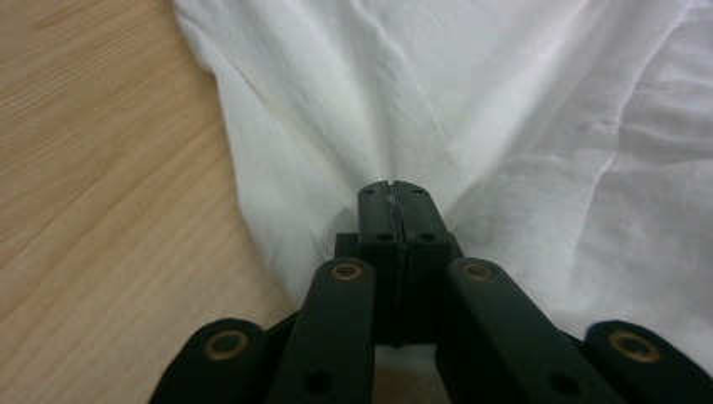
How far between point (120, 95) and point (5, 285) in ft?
0.251

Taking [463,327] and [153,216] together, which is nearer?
[463,327]

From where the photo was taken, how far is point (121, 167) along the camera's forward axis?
130 millimetres

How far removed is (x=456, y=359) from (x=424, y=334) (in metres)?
0.012

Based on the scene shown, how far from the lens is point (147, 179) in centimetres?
12.8

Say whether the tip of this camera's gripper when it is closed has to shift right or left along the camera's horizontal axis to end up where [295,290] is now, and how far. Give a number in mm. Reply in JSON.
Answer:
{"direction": "left", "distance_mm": 26}

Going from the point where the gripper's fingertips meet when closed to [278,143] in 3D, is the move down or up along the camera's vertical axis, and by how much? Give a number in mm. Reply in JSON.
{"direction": "up", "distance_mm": 26}

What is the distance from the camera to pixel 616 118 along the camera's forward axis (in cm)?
12.7

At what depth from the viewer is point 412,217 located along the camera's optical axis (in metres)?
0.084

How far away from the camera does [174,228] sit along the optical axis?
0.122 metres

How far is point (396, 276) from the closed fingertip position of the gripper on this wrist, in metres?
0.036

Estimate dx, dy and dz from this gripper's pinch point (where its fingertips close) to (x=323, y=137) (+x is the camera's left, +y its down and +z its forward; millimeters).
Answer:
(20, -28, 1)

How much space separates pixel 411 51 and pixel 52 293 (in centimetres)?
14.4

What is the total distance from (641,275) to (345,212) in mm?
81

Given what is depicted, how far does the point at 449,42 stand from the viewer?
143 millimetres

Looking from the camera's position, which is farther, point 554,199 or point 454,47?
point 454,47

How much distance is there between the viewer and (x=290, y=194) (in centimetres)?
10.4

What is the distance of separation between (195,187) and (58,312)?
0.055 meters

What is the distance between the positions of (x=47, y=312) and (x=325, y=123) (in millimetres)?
102

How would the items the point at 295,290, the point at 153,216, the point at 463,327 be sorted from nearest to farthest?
the point at 463,327 → the point at 295,290 → the point at 153,216

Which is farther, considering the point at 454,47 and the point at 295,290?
the point at 454,47

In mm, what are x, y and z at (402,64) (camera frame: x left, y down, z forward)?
(-16, -49, 129)

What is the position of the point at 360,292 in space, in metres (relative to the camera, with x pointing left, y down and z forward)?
(-0.001, 0.016, 0.066)

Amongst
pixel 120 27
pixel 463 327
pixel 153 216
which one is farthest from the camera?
pixel 120 27

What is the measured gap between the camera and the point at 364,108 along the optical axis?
122 mm

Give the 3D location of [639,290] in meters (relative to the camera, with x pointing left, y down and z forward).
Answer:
(-0.075, 0.023, 0.096)

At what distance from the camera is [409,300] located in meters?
0.079
